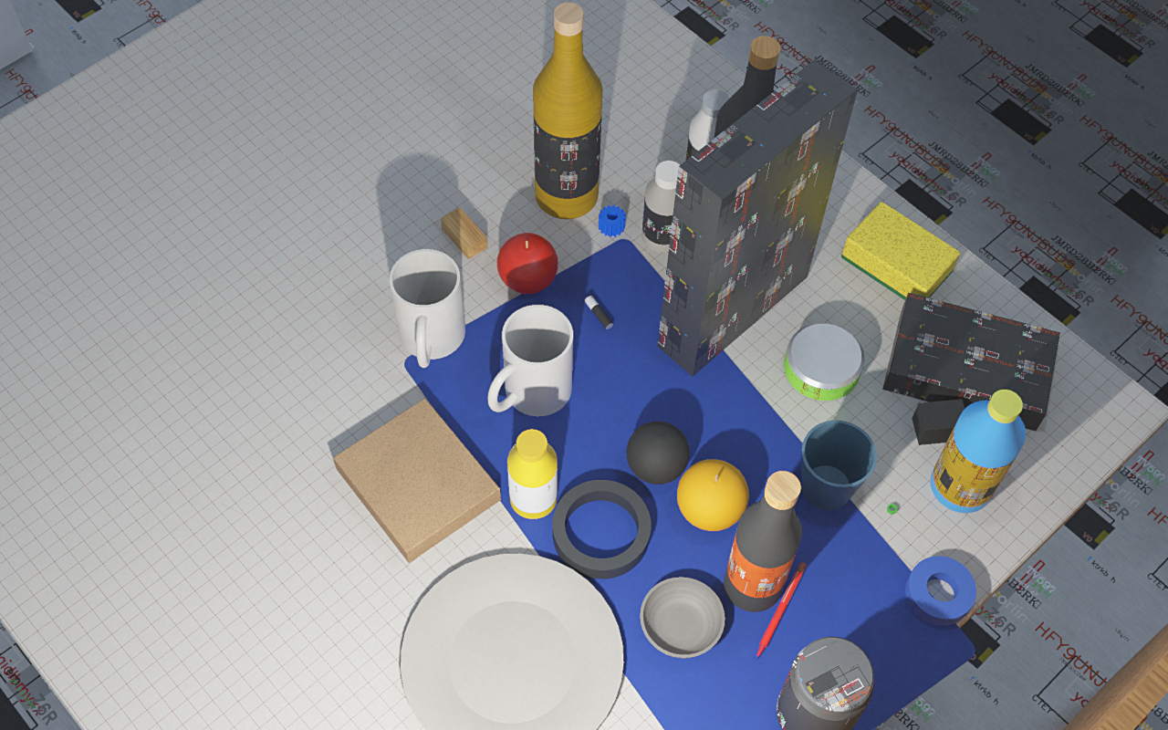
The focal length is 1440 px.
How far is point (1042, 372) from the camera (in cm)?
156.3
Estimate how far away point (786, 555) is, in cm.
134.2
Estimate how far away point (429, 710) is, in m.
1.39
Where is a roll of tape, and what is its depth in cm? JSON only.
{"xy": [951, 577], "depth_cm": 146.5}
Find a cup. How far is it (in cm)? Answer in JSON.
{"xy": [835, 463], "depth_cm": 153.4}
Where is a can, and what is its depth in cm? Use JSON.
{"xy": [823, 361], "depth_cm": 157.2}
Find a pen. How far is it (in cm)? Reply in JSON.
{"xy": [781, 608], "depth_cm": 145.5}
